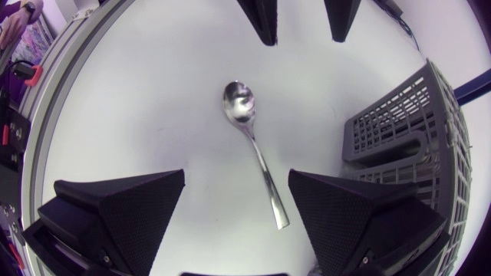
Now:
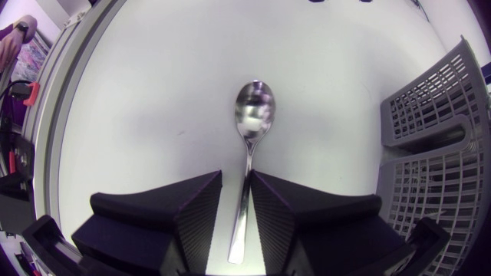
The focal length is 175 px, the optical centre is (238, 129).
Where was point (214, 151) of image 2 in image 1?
[186, 149]
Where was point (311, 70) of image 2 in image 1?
[280, 89]
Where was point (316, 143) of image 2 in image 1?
[276, 152]
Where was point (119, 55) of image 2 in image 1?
[117, 57]
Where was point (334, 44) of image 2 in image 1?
[306, 67]
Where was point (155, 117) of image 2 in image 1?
[141, 116]
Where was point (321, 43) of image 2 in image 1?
[294, 65]
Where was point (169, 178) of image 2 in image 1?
[146, 168]
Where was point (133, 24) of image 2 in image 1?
[133, 30]
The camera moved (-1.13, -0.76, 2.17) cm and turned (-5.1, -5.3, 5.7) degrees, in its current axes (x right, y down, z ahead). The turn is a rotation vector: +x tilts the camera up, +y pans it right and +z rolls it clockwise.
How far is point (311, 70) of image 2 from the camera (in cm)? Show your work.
Same point in image 1: (280, 89)
Lens distortion: too large to triangulate
Depth by eye: about 13.5 cm
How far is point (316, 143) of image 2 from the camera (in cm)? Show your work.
Same point in image 1: (276, 152)
Lens distortion: too large to triangulate
Depth by eye: about 12.0 cm
